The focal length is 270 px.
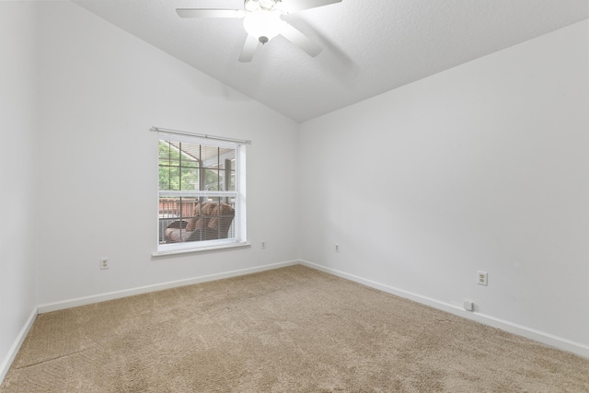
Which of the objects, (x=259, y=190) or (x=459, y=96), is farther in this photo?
(x=259, y=190)

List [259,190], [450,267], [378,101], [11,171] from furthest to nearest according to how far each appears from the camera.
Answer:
[259,190], [378,101], [450,267], [11,171]

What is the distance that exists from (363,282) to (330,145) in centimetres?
184

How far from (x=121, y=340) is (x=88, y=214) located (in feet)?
4.49

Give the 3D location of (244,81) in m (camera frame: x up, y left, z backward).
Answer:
(1.46, 0.64, -3.47)

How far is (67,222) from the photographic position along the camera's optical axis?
2.65m

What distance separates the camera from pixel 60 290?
2617 millimetres

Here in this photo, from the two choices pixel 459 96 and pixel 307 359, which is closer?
pixel 307 359

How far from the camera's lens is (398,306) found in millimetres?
2678

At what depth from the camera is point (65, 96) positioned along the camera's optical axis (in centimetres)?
265

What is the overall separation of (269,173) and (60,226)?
244 cm

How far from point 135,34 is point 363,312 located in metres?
3.74

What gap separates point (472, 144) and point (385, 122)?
975 millimetres

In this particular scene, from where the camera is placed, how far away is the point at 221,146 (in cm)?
377

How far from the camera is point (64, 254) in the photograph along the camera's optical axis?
2639mm

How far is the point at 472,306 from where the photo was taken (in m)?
2.39

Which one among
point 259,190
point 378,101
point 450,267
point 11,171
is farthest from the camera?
point 259,190

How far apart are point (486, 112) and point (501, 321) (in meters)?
1.72

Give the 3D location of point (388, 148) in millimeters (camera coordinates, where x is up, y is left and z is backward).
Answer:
(538, -1060, -3074)

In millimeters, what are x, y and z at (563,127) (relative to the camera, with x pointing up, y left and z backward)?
(488, -1901, -1932)

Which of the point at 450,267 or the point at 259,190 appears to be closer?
the point at 450,267

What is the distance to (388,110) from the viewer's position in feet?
10.1

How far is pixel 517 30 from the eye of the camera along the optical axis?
2014mm
